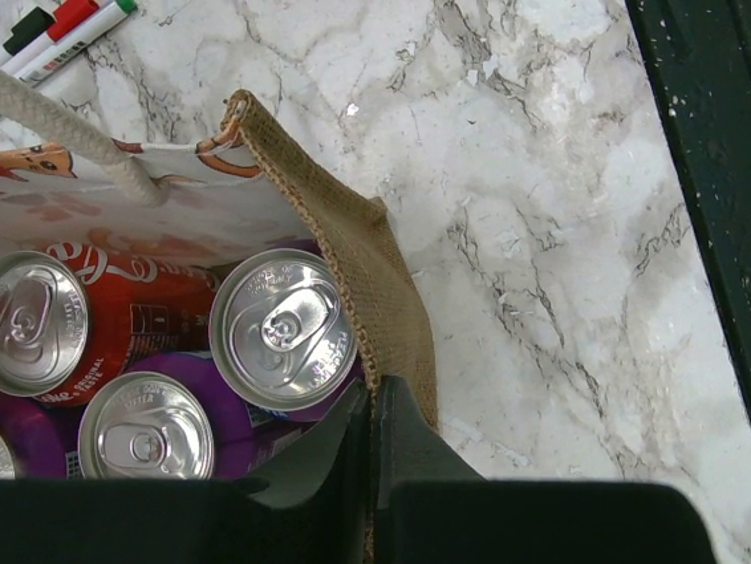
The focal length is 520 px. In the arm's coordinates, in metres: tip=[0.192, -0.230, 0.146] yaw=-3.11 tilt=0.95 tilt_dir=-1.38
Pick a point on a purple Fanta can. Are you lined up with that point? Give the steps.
Purple Fanta can: pixel (24, 438)
Spot straight below the gripper: (435, 375)
Offset right in the picture ≈ -0.144 m
Offset up in the picture ≈ -0.021 m
Picture right, in the arm's axes = (cos(yaw), sin(yaw)) = (cos(-3.11), sin(-3.11)) = (-1.000, -0.032)
Picture up, in the arm's axes = (-sin(yaw), cos(yaw)) = (0.032, -1.000)
Move = offset right * picture right + offset up * picture up = -0.144 * (-1.000, -0.032) + (-0.021) * (0.032, -1.000) = (0.143, 0.026) m
New position = tip + move = (0.192, -0.230) + (0.143, 0.026) = (0.335, -0.204) m
Distance to move = sqrt(0.143^2 + 0.026^2) = 0.145 m
Lined up (within 0.02 m)? 0.145 >= 0.02, so no
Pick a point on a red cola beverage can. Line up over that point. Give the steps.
Red cola beverage can: pixel (72, 312)
Spot straight below the gripper: (435, 375)
Offset right in the picture ≈ -0.118 m
Offset up in the picture ≈ 0.026 m
Picture right, in the arm's axes = (cos(yaw), sin(yaw)) = (cos(-3.11), sin(-3.11)) = (-1.000, -0.032)
Picture up, in the arm's axes = (-sin(yaw), cos(yaw)) = (0.032, -1.000)
Move = offset right * picture right + offset up * picture up = -0.118 * (-1.000, -0.032) + 0.026 * (0.032, -1.000) = (0.119, -0.022) m
New position = tip + move = (0.192, -0.230) + (0.119, -0.022) = (0.311, -0.252) m
Distance to move = sqrt(0.119^2 + (-0.022)^2) = 0.121 m
Lined up already (within 0.02 m)? 0.121 >= 0.02, so no
